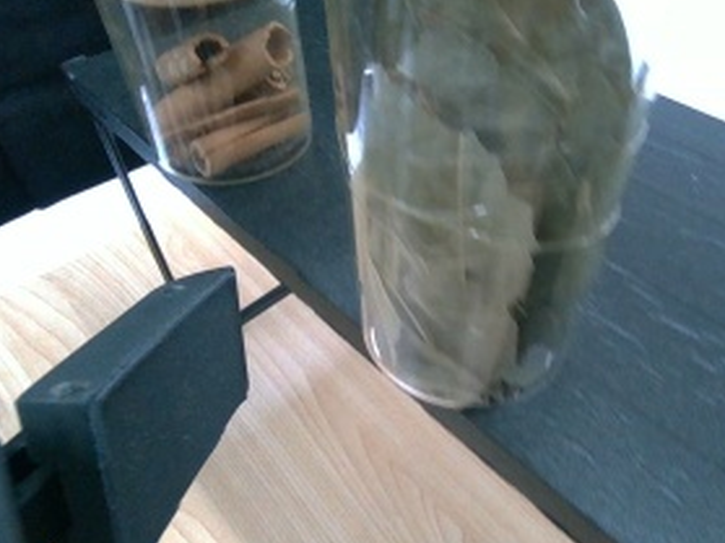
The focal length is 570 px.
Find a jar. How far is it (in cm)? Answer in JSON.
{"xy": [196, 3], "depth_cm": 17.4}
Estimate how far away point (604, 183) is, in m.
0.123
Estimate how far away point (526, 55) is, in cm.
10.1
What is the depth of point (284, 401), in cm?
39.2
